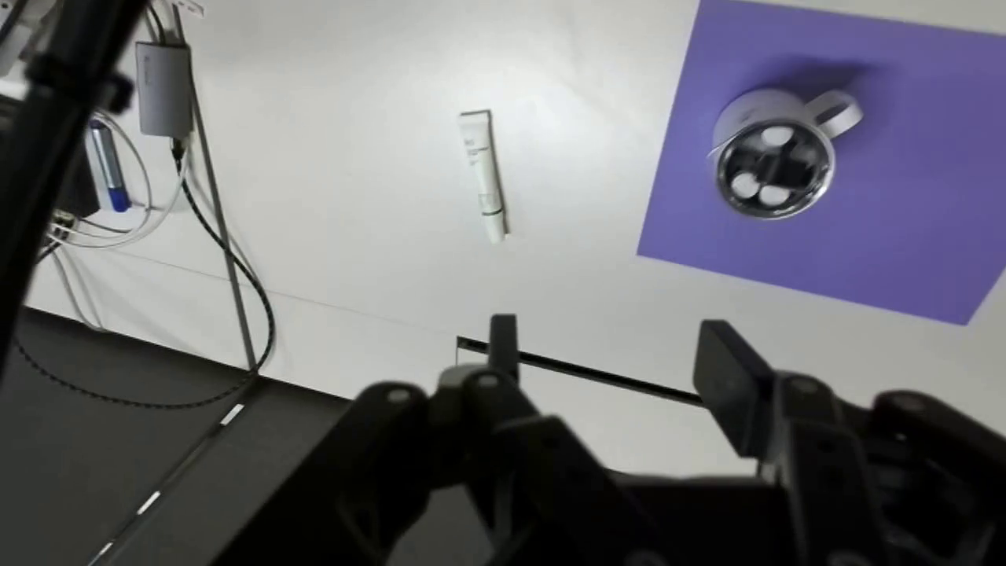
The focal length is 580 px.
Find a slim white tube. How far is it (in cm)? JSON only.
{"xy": [483, 168], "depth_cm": 61.3}
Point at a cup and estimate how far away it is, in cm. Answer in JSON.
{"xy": [743, 118], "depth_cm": 46.1}
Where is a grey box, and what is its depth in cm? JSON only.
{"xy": [163, 90], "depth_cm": 66.7}
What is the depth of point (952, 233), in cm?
53.5
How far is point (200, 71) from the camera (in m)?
0.669
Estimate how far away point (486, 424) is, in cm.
11.0
